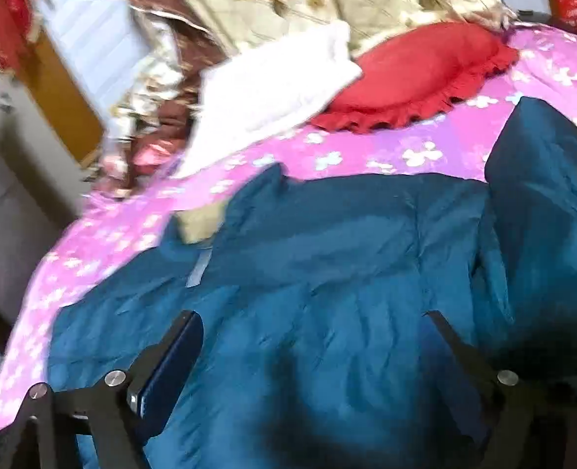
Comparing the spot at (273, 38) and the spot at (480, 374), the more distant object is the spot at (273, 38).
The distance from the spot at (480, 374) to the spot at (363, 269) is 14.3 centimeters.
The depth of the spot at (233, 355) is 21.0 centimeters.
The extra depth of the spot at (148, 341) over the spot at (399, 399) is 12.2 centimeters.
Taking the spot at (363, 269) as the reference, the spot at (134, 207) is farther away by 44.7 centimeters.
The spot at (134, 207) lies at a distance from the spot at (399, 399) of about 68.5 centimeters.
